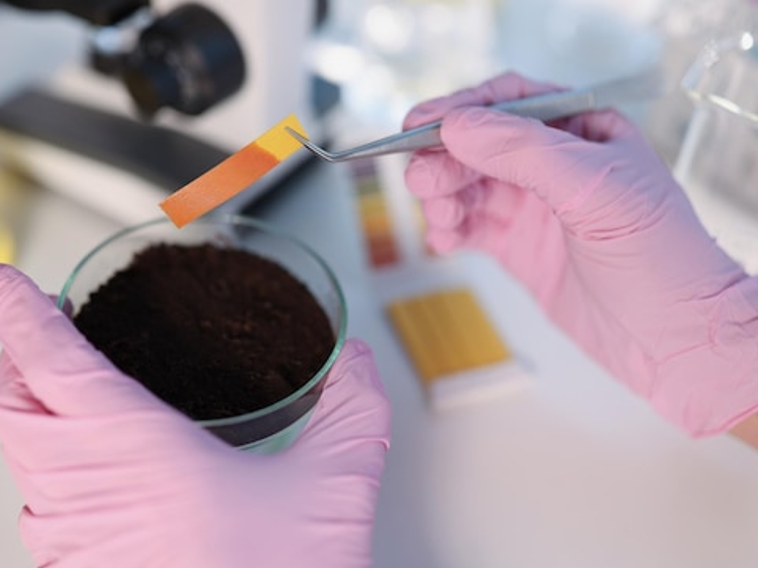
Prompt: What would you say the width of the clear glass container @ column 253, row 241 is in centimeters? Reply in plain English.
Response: Width-wise, the clear glass container @ column 253, row 241 comes in at 8.3 cm.

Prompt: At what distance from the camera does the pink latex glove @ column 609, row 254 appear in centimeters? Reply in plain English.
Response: In camera coordinates, the pink latex glove @ column 609, row 254 has a depth of 39.0 cm.

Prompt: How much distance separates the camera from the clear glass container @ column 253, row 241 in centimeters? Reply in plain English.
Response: The camera sees the clear glass container @ column 253, row 241 at a depth of 41.6 cm.

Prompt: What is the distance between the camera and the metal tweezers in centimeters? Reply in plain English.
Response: The camera is separated from the metal tweezers by 39.4 cm.

